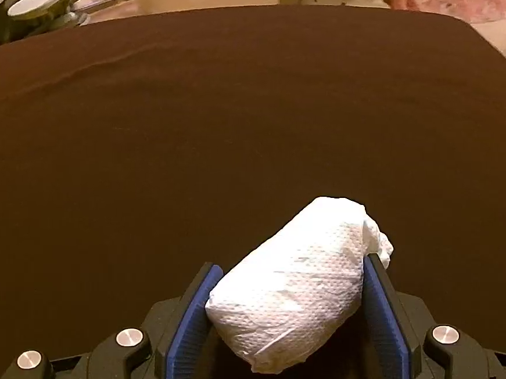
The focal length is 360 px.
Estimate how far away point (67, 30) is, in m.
0.377
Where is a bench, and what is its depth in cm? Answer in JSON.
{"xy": [227, 115], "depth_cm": 22.7}
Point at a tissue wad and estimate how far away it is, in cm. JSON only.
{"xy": [290, 289], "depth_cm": 9.7}
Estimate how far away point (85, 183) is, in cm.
18.4
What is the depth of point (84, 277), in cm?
14.3
